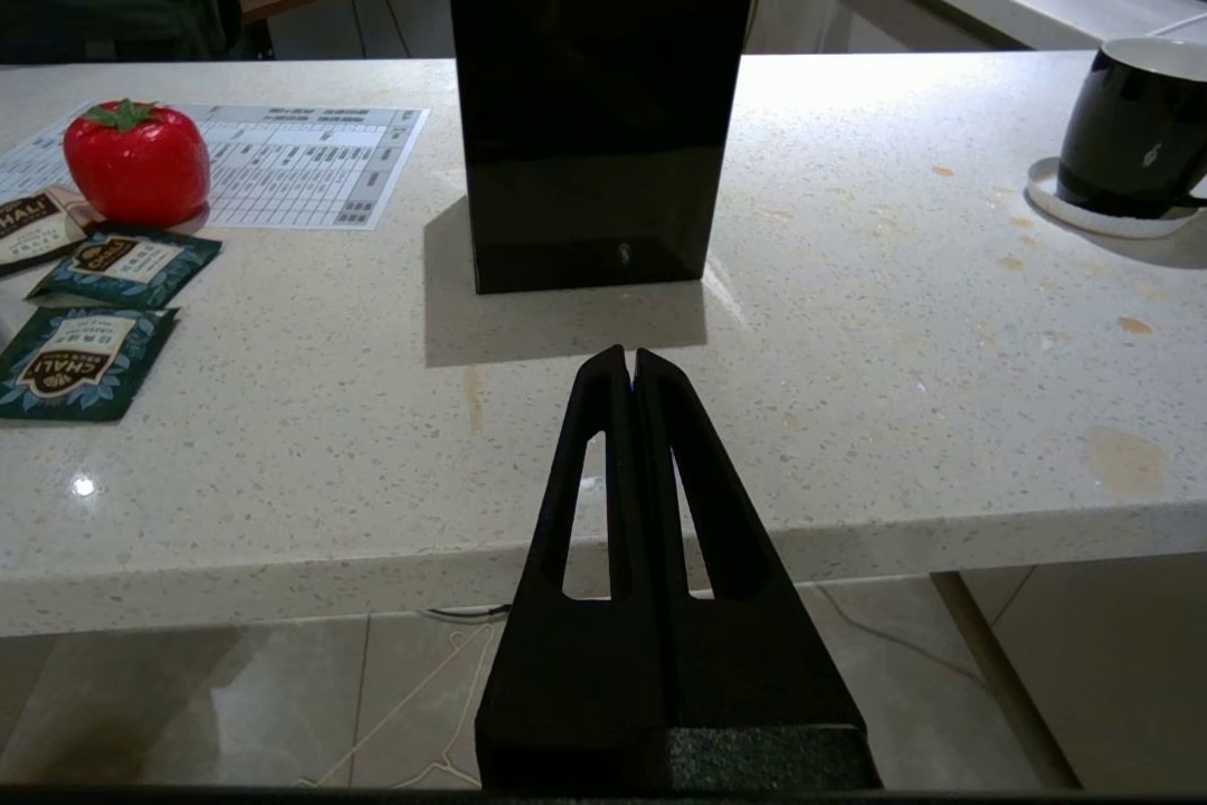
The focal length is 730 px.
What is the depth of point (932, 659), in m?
1.154
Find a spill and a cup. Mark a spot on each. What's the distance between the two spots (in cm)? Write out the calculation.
Spill: pixel (1125, 456), depth ≈ 32.7 cm
Cup: pixel (1175, 93), depth ≈ 42.1 cm
Difference in the image plane ≈ 23.0 cm
Depth difference = 42.1 - 32.7 = 9.4 cm
Distance = sqrt(difference in the image plane^2 + depth difference^2) = sqrt(23.0^2 + 9.4^2) = 24.8 cm
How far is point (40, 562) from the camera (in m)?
0.276
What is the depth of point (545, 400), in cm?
34.8
